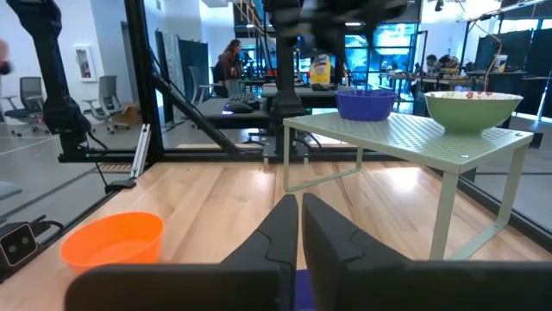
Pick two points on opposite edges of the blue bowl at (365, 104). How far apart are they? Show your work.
Actual size ≈ 10.1 cm
Opposite edges: (336, 104), (392, 105)
Apparent size = √((392 − 336)² + (105 − 104)²) = 56 px
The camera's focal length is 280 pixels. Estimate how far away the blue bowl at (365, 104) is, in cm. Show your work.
Depth = focal length × actual size / apparent size = 280 × 10.1 / 56 = 50.5 cm
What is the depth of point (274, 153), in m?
0.756
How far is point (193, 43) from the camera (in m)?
3.875
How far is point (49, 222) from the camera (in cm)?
43.2
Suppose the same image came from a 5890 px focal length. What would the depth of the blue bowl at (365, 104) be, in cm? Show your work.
Depth = focal length × actual size / apparent size = 5890 × 10.1 / 56 = 1062.3 cm
